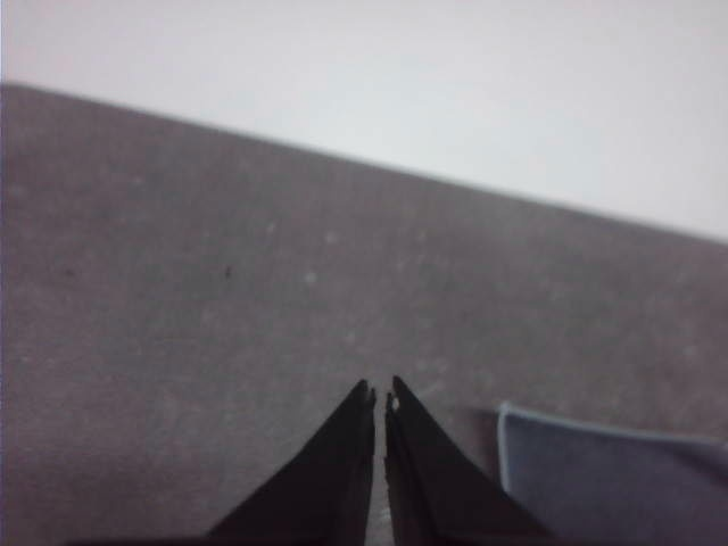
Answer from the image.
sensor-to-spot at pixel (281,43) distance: 639 millimetres
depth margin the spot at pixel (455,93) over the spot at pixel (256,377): 277 millimetres
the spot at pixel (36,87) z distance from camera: 653 millimetres
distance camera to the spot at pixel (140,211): 524 millimetres
